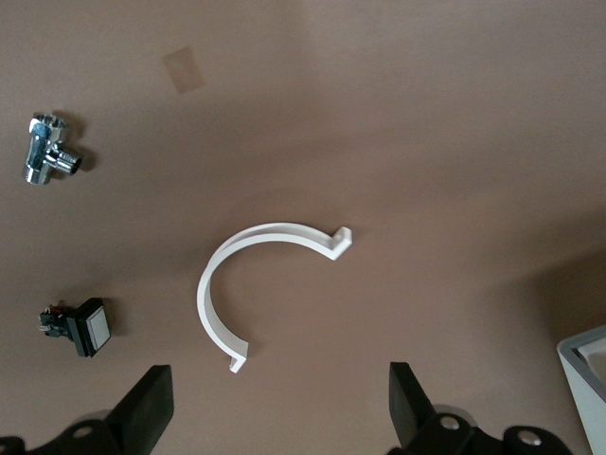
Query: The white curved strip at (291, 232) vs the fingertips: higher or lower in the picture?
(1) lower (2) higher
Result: 2
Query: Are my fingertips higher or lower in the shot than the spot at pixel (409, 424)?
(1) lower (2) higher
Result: 2
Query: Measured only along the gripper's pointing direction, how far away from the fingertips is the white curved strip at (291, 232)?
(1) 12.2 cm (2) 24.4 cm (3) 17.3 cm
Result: 3
